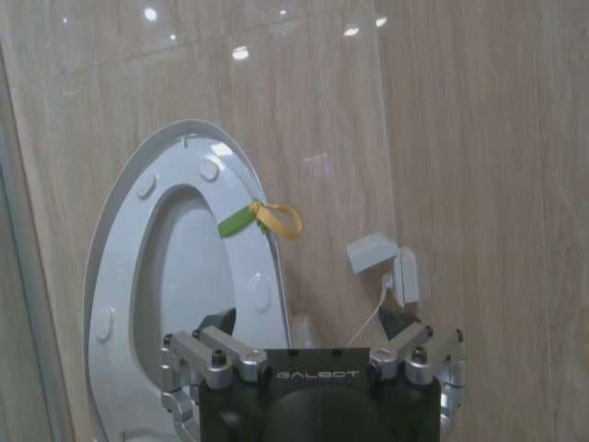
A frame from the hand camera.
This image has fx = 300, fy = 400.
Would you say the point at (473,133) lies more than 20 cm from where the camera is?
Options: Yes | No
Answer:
Yes
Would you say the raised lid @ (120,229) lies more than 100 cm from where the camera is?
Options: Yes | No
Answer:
No
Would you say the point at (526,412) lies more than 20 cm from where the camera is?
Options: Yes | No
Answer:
Yes
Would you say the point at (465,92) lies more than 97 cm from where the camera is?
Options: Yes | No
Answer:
No
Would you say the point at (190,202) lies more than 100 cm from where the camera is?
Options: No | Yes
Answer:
No
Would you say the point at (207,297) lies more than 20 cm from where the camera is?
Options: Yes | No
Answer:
Yes
